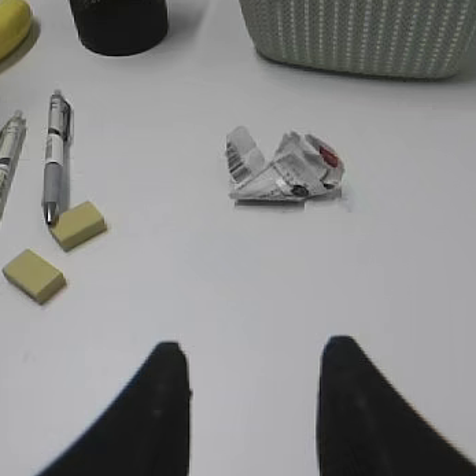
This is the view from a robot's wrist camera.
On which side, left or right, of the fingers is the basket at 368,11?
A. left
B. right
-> B. right
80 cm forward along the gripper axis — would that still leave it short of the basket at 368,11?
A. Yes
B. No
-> B. No
